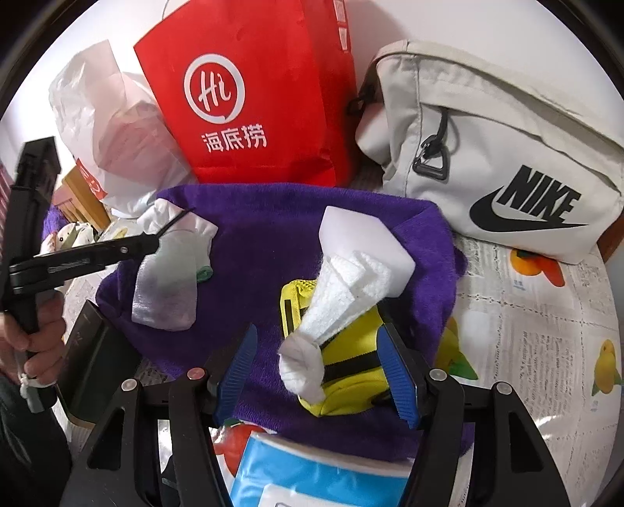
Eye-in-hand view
Of the twisted white cloth @ (332,312) and the white foam block @ (362,242), the one nearer the lens is the twisted white cloth.
Going straight from the white foam block @ (362,242) to the twisted white cloth @ (332,312) covers 50 millimeters.
The distance from the camera to the beige Nike bag @ (487,136) is 135 millimeters.
The point at (297,177) is at a depth of 248 millimeters.
In camera coordinates, the purple towel @ (272,233) has a depth of 252 millimeters.
The camera depth at the point at (202,346) is 186 millimeters.
